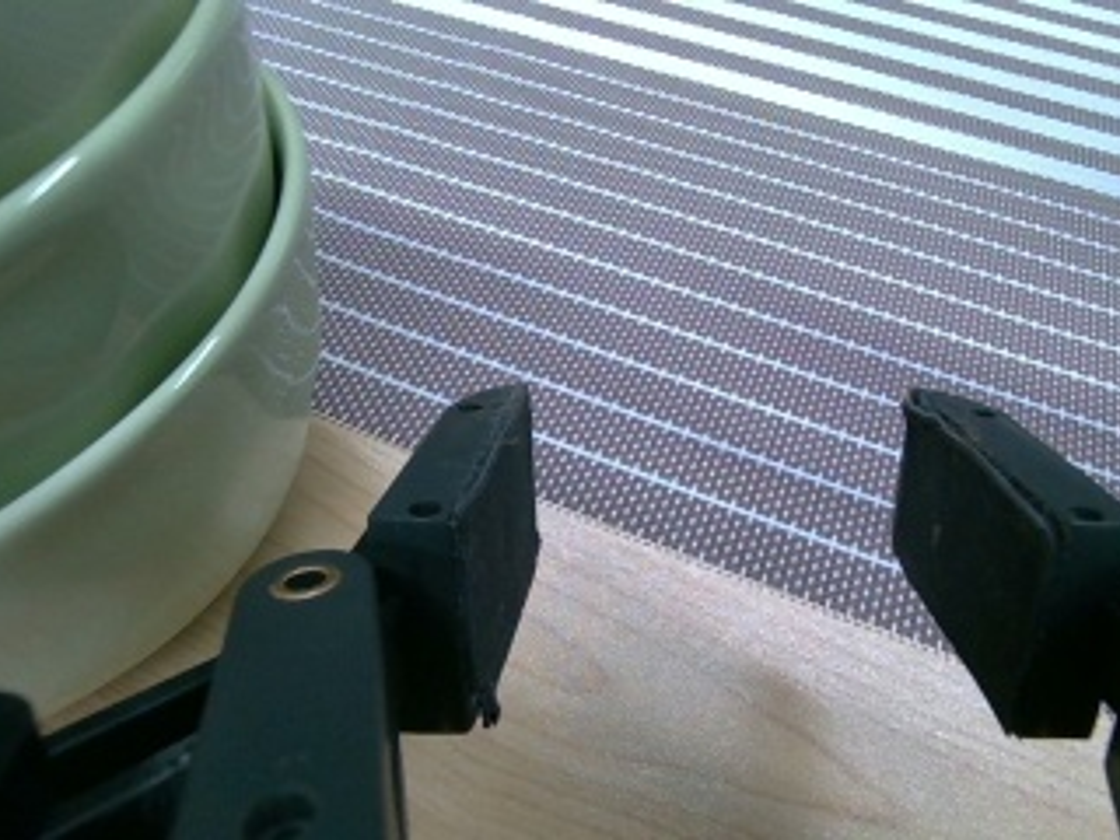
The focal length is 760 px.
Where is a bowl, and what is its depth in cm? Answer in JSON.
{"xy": [75, 288], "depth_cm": 6.6}
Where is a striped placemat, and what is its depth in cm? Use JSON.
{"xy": [729, 218], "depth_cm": 19.5}
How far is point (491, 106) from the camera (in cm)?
21.9
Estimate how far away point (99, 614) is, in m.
0.092
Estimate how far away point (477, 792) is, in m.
0.113
